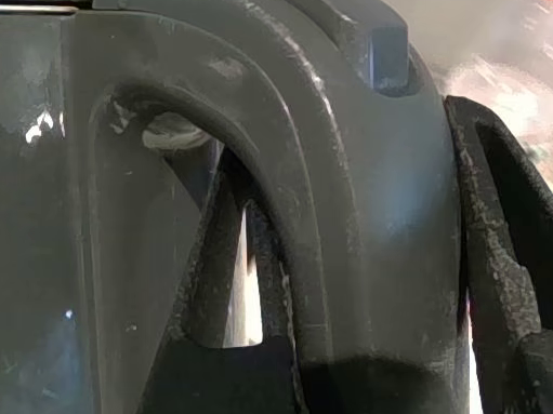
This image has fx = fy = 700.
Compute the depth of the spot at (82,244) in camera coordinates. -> approximately 5.1 inches
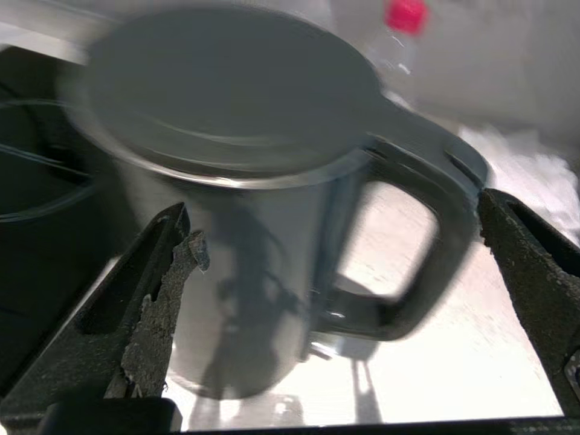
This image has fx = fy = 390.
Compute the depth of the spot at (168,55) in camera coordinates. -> approximately 6.4 inches
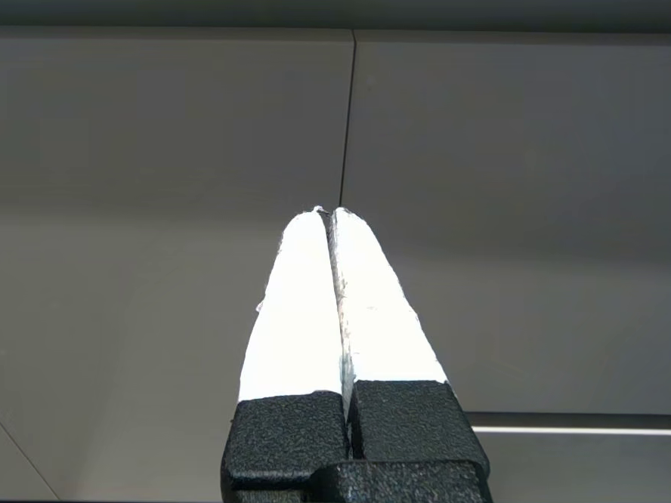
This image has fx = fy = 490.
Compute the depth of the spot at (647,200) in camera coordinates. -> approximately 11.8 inches
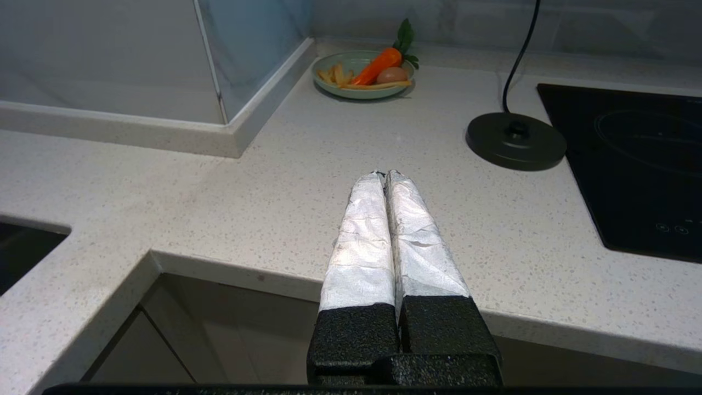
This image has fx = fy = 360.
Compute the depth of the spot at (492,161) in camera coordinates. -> approximately 19.3 inches
